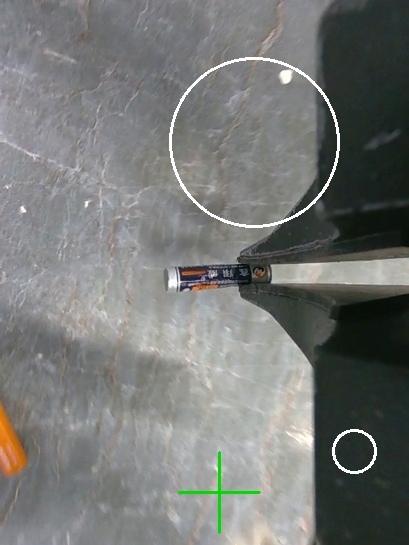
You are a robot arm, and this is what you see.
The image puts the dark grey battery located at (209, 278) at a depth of 13.6 centimeters.
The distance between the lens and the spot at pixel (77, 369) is 16.7 centimeters.
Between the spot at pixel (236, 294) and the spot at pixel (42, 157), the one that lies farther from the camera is the spot at pixel (236, 294).
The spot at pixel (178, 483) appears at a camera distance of 18.6 centimeters.
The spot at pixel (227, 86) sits 17.0 centimeters from the camera.
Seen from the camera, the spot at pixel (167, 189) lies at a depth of 16.8 centimeters.
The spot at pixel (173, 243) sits 17.2 centimeters from the camera.
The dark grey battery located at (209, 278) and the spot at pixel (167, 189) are 5.5 centimeters apart.
